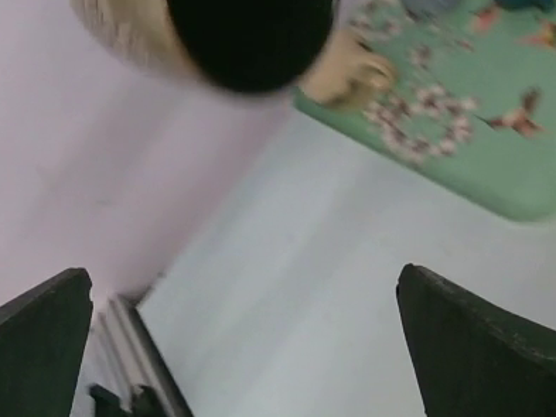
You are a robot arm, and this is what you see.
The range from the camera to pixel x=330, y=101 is 27.8 inches.
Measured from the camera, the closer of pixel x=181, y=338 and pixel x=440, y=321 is pixel x=440, y=321.
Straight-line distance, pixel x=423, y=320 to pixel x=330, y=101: 23.5 inches.
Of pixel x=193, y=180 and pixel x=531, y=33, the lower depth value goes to pixel x=531, y=33.
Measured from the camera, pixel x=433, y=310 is 4.9 inches away.
